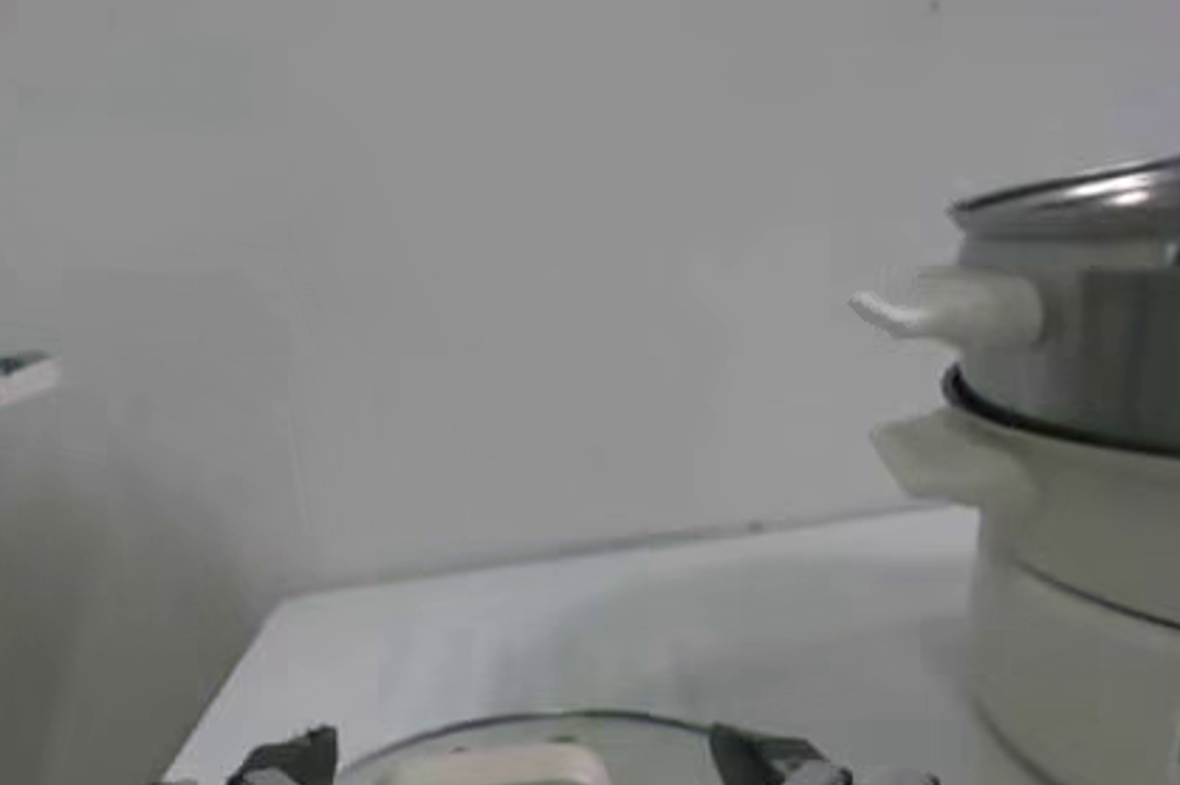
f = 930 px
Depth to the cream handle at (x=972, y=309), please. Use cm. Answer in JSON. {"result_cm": 32}
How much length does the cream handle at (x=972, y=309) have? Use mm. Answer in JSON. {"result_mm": 69}
